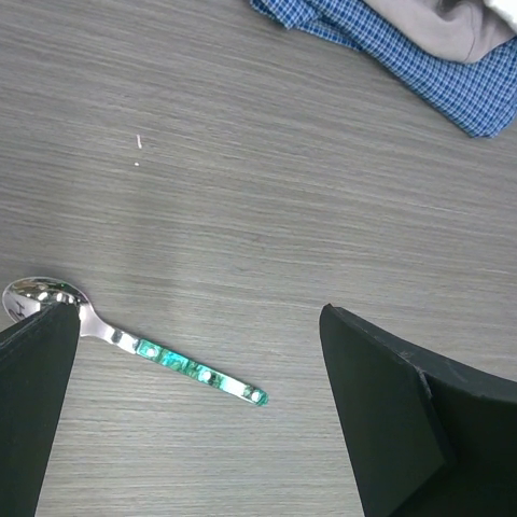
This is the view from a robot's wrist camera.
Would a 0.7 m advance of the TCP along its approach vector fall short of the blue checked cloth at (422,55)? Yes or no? no
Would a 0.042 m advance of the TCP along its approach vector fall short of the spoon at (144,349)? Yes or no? yes
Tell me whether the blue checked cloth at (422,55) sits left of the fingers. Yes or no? no
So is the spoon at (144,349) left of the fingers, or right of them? left
